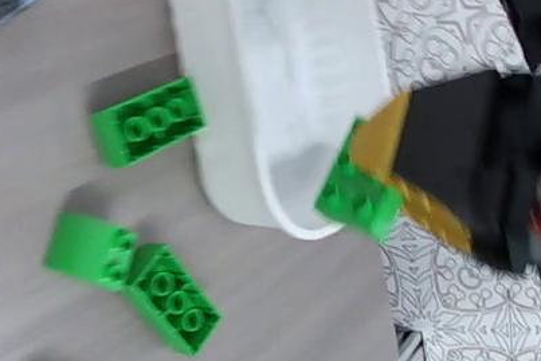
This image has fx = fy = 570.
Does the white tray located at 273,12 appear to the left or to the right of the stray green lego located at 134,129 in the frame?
right

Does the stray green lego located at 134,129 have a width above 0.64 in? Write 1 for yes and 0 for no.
1

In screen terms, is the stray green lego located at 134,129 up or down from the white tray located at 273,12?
down

